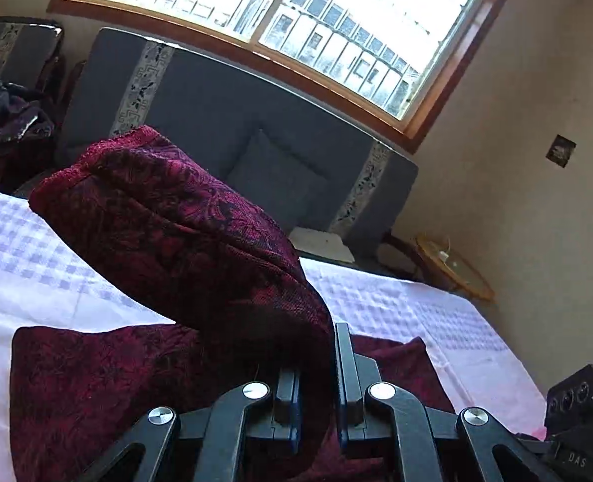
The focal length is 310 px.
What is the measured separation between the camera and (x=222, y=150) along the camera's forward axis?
1.059 meters

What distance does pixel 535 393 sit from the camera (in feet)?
1.710

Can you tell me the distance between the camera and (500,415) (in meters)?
0.404

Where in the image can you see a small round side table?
(454,267)

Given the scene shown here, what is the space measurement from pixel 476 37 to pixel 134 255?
6.195 ft

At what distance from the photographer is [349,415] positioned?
6.7cm

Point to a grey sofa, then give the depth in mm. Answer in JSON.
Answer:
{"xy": [234, 133], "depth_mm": 1048}

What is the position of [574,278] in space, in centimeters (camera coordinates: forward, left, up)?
(113.3, -147.5, -19.1)

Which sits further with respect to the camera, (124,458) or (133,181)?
(133,181)

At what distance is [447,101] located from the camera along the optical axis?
4.550ft

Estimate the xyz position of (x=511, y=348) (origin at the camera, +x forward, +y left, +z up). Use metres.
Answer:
(1.373, -1.229, -0.613)

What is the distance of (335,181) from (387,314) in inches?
31.84

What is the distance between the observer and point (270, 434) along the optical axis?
6.1cm

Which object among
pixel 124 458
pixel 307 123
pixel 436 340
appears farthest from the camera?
pixel 307 123

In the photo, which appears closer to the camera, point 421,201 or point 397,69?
point 397,69

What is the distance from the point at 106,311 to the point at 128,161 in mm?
245

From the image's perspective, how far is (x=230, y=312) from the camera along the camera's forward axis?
0.313ft

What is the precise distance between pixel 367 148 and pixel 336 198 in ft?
0.827

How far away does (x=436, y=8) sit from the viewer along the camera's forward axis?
1.225 metres
